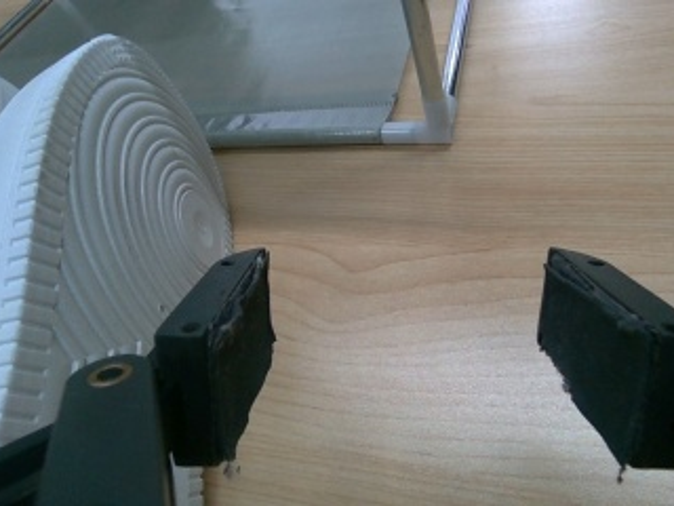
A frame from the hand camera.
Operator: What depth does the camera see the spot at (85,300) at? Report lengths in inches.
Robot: Roughly 5.0 inches.
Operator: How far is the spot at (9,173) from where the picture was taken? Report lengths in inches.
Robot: Roughly 5.0 inches.
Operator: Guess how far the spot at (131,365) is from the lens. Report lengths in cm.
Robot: Roughly 7.0 centimetres.
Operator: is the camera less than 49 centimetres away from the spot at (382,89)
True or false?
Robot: True.
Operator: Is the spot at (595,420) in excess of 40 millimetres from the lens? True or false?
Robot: True.
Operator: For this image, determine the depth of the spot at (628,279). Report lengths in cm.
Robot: Roughly 8.0 centimetres.
